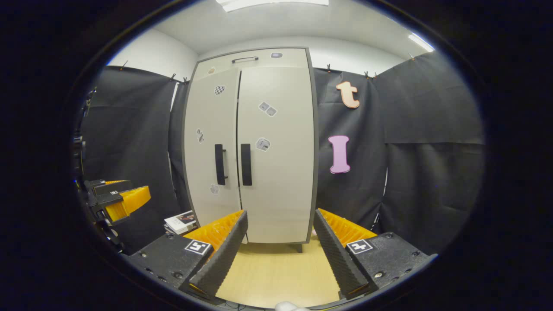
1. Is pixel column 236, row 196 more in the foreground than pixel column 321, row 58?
yes
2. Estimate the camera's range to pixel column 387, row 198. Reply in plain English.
About 88.7 cm from the camera.
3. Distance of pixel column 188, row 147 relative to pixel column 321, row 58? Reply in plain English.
Best guess: 131.6 cm.
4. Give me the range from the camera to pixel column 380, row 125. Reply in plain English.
That's 88.6 cm.
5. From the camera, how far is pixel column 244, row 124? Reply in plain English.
Roughly 43.8 cm from the viewpoint.
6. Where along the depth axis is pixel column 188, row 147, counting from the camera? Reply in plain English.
Somewhere near 46.8 cm.
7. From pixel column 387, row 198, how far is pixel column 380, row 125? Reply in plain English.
Looks like 73.0 cm.
